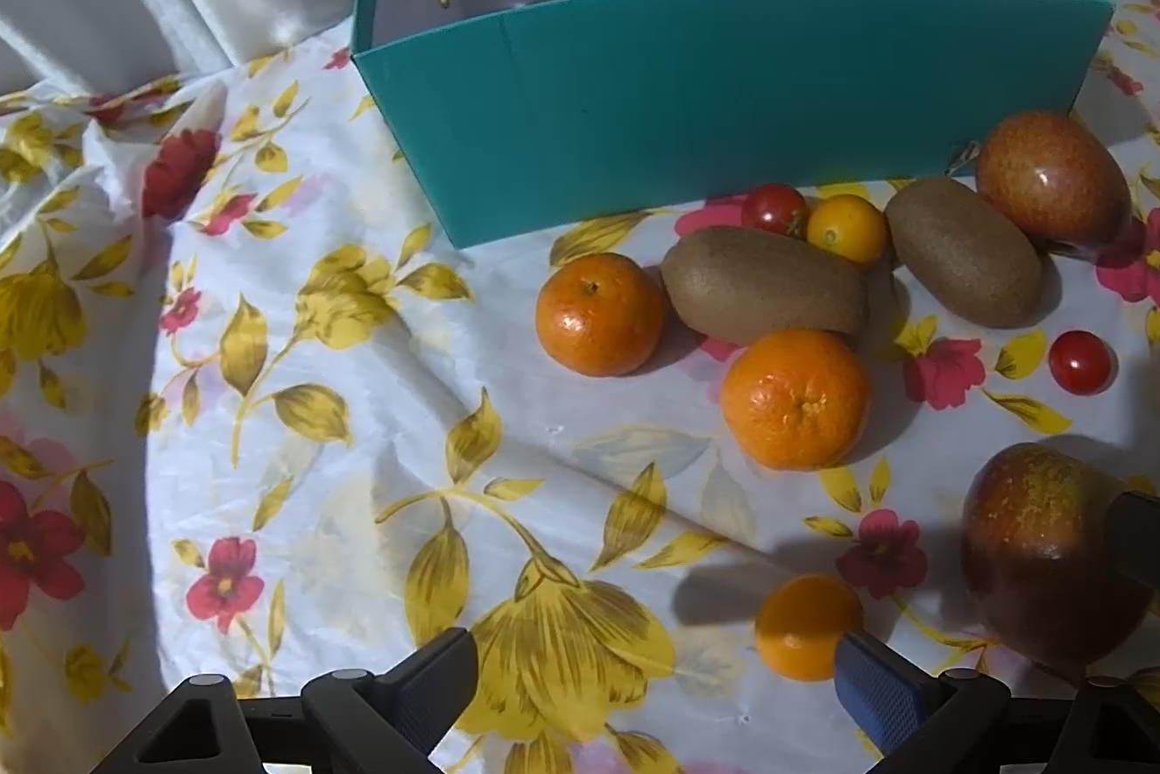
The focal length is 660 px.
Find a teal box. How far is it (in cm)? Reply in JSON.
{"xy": [555, 61], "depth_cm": 17.9}
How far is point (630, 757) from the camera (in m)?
0.195
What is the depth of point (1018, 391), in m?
0.222
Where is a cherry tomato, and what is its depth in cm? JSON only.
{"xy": [1081, 362], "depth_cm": 20.5}
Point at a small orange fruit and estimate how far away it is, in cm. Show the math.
Position in the image: (799, 623)
Edge pixels: (775, 672), (837, 577)
Apparent size = sqrt((837 - 775)^2 + (672 - 577)^2) = 113 px
Physical size ≈ 3.3 cm
Distance = focal length * physical size / apparent size = 660 * 3.3 / 113 = 19.3 cm
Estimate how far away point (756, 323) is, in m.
0.211
